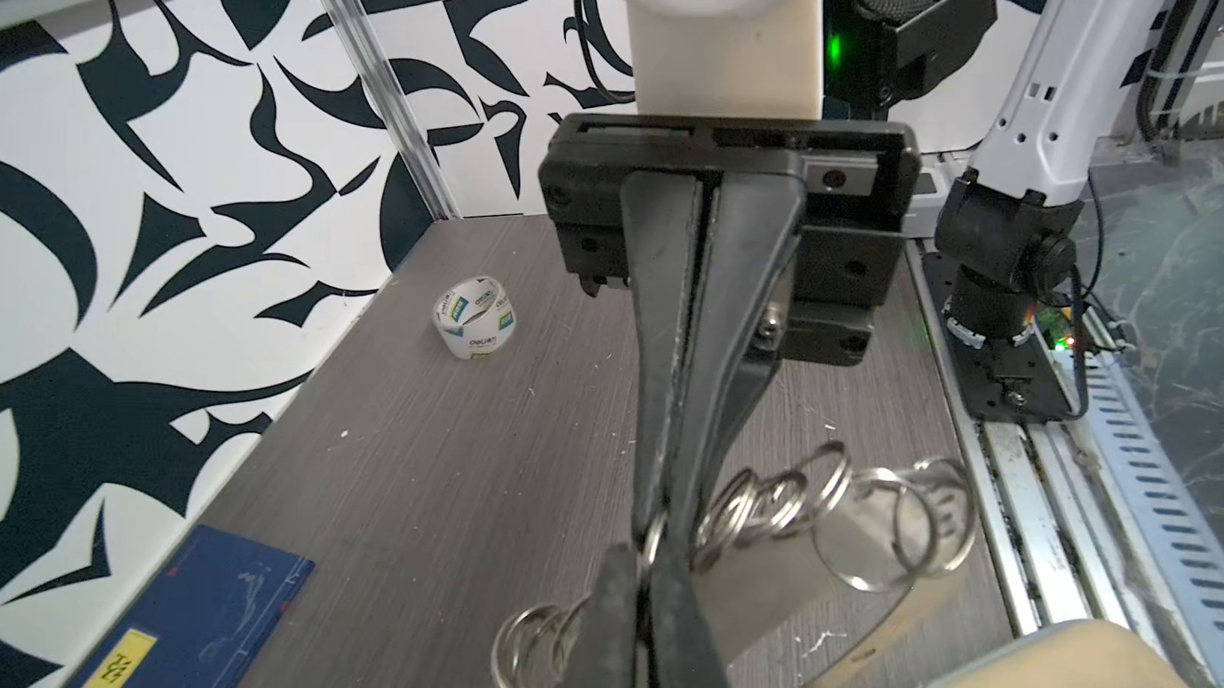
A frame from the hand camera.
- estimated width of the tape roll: 84 millimetres
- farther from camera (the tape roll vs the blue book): the tape roll
